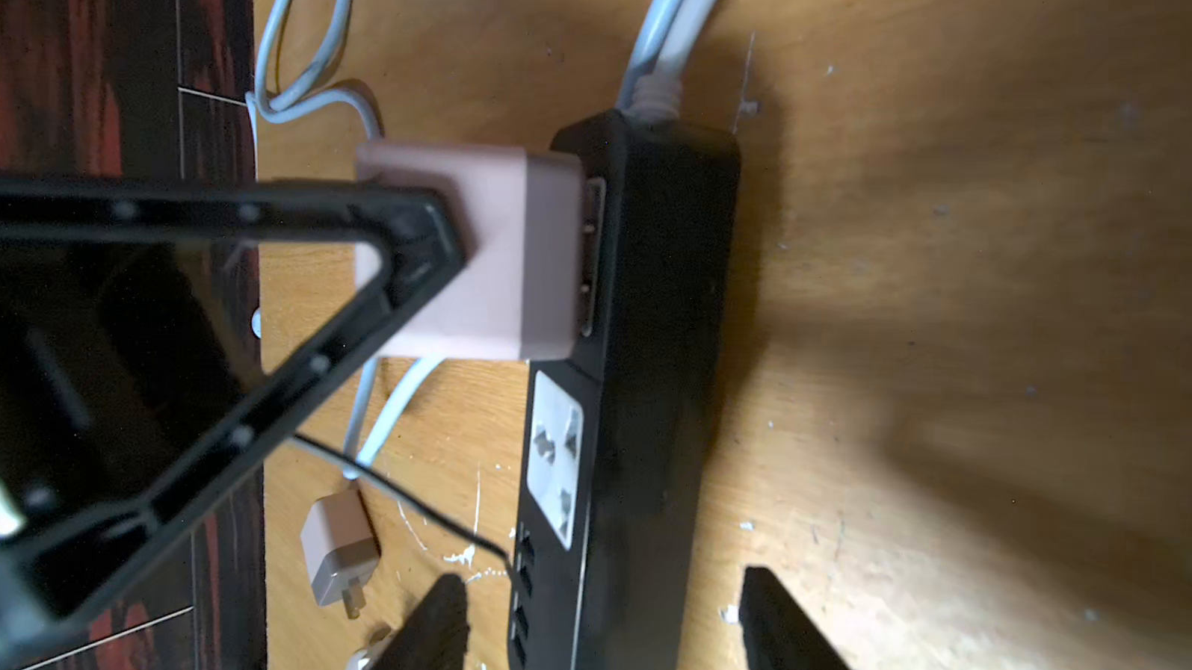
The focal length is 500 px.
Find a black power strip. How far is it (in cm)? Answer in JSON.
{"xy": [619, 426], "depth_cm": 11.1}
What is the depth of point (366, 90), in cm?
28.4
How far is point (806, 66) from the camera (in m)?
0.122
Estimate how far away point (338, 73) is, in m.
0.309
